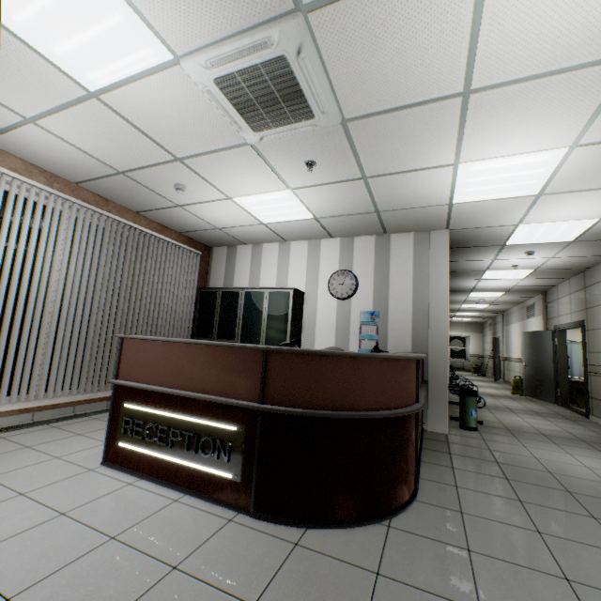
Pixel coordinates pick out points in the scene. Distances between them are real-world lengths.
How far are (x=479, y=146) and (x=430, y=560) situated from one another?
3.46 meters

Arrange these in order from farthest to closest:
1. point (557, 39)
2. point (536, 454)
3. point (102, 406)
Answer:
point (102, 406) → point (536, 454) → point (557, 39)

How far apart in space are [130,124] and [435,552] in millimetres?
4376

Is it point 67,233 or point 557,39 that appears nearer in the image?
point 557,39

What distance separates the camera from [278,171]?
12.0 ft

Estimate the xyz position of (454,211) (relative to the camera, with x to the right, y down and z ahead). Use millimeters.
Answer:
(2251, -1301, 4406)

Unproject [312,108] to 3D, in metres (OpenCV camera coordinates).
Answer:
(0.10, -1.64, 2.57)

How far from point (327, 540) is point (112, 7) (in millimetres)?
3693

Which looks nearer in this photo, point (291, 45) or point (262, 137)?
point (291, 45)

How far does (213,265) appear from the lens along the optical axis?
275 inches

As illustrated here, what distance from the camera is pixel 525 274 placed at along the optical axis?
24.7 ft

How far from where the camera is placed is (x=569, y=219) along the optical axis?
4.39m

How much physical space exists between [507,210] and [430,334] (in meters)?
2.11

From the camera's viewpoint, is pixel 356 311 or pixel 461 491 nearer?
pixel 461 491

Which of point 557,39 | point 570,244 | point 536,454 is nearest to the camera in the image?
point 557,39

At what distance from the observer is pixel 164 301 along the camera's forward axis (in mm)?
5742

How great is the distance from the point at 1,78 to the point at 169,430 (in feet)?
10.8

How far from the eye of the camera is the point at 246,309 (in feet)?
19.0

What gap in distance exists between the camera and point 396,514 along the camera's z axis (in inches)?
88.7

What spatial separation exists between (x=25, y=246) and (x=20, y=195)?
669 millimetres

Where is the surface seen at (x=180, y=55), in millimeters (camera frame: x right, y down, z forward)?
(-893, -1825, 2242)

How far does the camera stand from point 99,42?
2.17m

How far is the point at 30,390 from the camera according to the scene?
3848 mm
